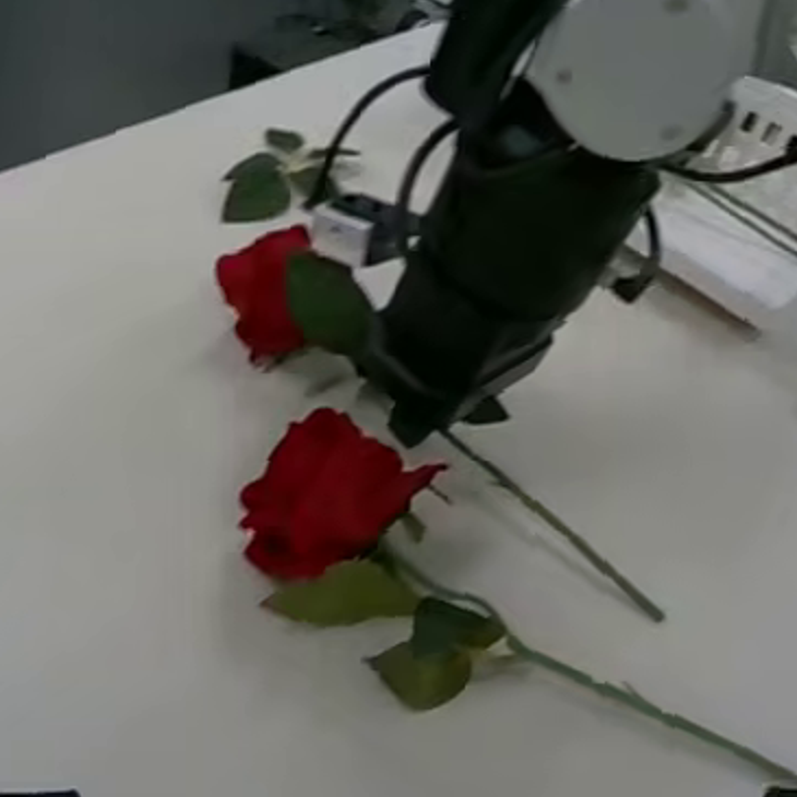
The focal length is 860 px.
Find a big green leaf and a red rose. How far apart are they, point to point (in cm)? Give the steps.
Big green leaf: at (348, 592), depth ≈ 37.4 cm
Red rose: at (326, 490), depth ≈ 36.7 cm
Gap in the image plane ≈ 4.7 cm
Depth gap = 37.4 − 36.7 = 0.7 cm
Total distance = √(gap in the image plane² + depth gap²) = √(4.7² + 0.7²) = 4.8 cm
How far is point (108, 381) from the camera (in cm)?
47.5
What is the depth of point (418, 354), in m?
0.410
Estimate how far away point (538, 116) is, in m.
0.342
